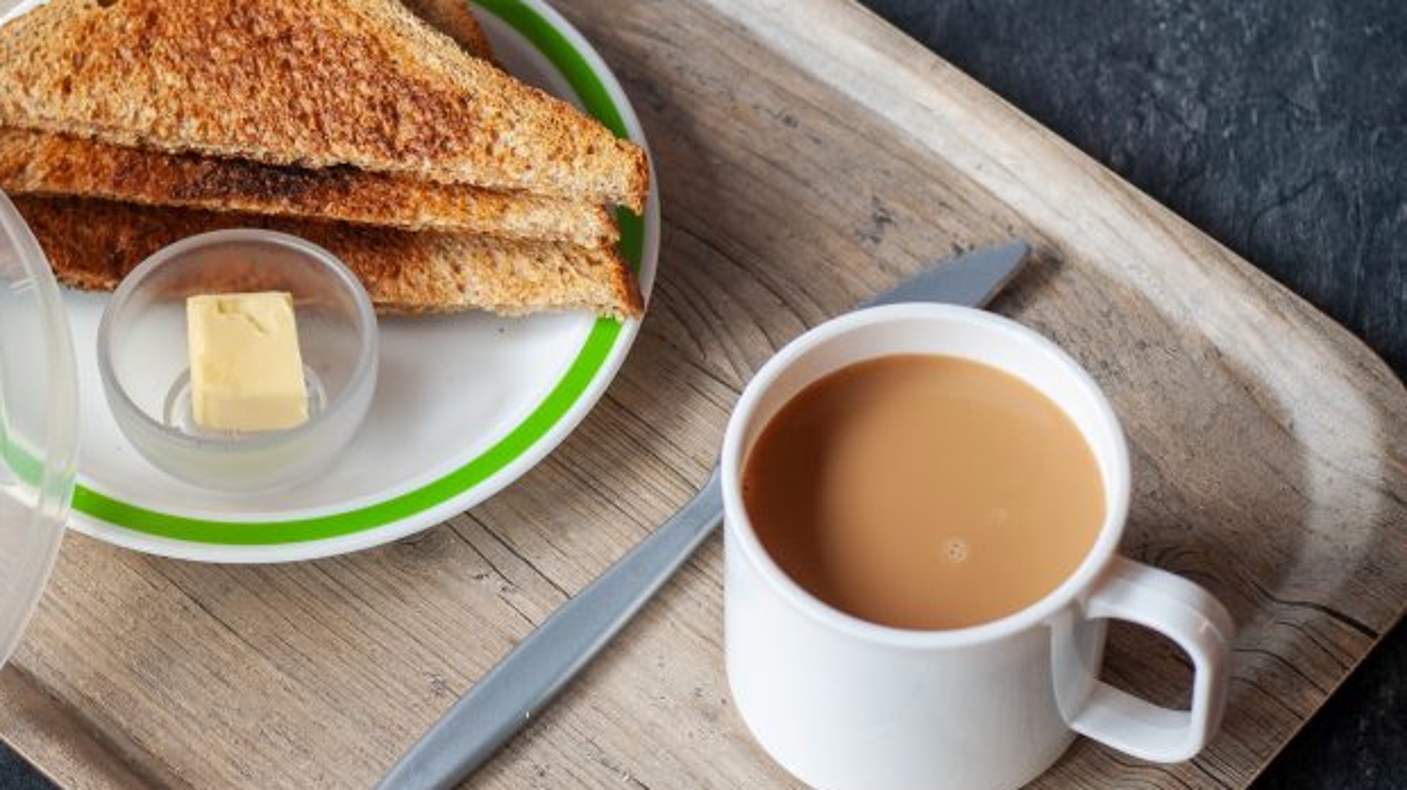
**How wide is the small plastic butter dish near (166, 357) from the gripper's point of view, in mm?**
I'd say 58 mm.

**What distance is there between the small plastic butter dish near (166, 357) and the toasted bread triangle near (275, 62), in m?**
It comes to 0.066 m.

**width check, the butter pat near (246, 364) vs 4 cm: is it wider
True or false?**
False

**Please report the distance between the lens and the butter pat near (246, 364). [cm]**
About 68.5 cm.

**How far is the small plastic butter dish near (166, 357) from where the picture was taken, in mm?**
710 mm from the camera.

